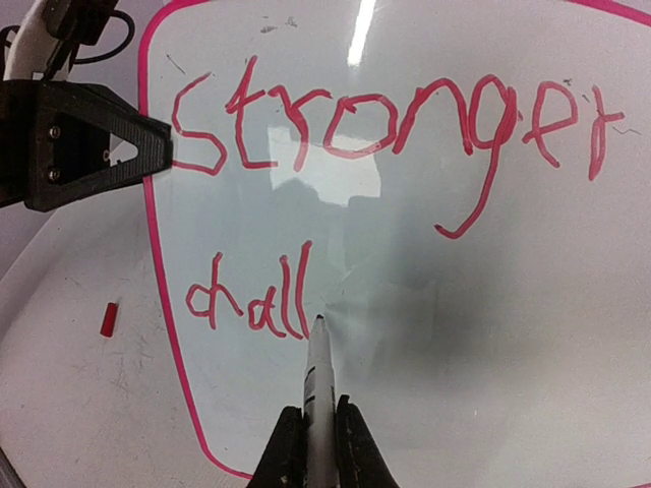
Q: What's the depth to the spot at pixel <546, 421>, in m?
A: Around 0.147 m
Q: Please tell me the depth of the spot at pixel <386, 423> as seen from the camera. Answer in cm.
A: Around 16.8 cm
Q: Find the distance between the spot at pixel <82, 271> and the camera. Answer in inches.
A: Around 16.0 in
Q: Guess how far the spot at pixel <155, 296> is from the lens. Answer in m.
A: Around 0.364 m
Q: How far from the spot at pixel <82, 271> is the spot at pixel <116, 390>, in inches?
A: Around 7.7 in
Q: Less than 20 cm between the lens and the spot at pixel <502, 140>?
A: Yes
